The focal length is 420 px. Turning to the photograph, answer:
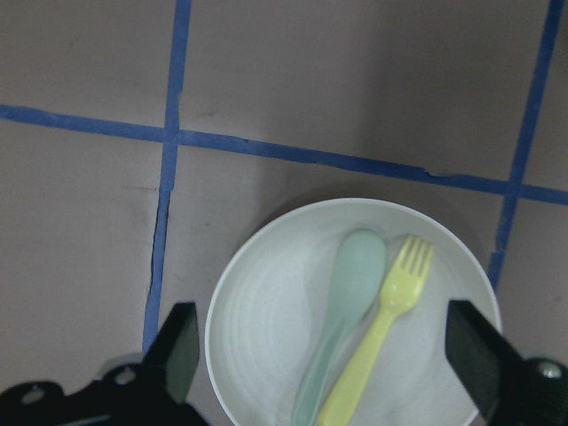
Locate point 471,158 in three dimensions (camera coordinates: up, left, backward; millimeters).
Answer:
(36, -122, -281)

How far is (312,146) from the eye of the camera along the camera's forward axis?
0.278 m

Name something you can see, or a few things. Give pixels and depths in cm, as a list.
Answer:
- pale yellow fork [390,311]: 27.7 cm

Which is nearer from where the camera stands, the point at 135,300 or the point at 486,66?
the point at 486,66

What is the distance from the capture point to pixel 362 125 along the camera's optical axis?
27.6 cm

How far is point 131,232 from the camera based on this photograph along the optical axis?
0.286m

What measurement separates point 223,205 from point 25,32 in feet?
0.546

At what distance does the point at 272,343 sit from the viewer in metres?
0.303

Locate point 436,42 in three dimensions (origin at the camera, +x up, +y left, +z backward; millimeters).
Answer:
(110, -94, -268)

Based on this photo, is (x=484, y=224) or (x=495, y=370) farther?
(x=484, y=224)

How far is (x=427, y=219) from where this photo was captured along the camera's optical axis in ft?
0.873

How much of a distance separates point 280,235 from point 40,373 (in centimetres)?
20.6

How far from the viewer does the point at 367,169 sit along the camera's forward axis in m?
0.281

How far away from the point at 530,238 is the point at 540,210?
2.0cm

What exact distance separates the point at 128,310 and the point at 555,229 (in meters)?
0.307

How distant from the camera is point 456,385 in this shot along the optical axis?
29.8 cm

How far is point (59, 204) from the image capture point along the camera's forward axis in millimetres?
282

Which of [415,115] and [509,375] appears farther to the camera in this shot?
[415,115]
